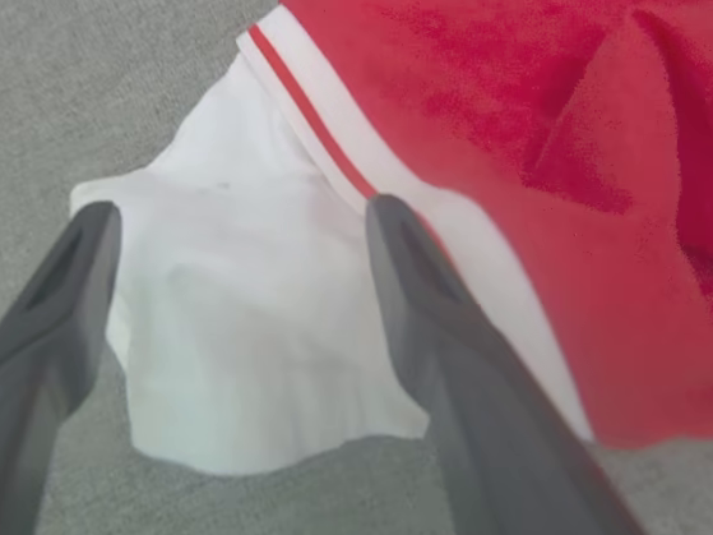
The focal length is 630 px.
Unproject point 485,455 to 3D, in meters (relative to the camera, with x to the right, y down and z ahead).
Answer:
(0.013, 0.019, 0.071)

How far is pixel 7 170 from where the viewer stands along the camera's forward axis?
0.587 ft

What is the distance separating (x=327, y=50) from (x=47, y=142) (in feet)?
0.298

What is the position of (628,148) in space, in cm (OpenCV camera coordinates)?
(5.5, -2.4, 13.1)

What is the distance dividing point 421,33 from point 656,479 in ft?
0.405

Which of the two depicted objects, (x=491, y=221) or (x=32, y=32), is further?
(x=32, y=32)

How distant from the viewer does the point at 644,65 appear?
0.434 ft

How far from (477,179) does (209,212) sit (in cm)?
6.7

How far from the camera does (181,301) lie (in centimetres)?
14.9

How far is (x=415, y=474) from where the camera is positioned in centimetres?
15.8

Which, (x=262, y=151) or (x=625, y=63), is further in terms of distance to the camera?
(x=262, y=151)

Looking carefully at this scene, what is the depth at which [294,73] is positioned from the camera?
0.562 ft

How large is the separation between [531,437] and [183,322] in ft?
0.324

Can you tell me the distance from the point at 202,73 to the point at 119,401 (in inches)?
3.82

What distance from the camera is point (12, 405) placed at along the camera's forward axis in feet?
0.228

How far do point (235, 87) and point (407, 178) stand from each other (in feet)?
0.195

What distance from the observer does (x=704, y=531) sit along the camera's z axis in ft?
0.513

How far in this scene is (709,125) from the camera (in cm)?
13.6

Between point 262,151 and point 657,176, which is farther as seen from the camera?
point 262,151

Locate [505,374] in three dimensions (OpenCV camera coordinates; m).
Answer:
(0.017, 0.012, 0.076)

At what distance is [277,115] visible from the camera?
17.3 cm
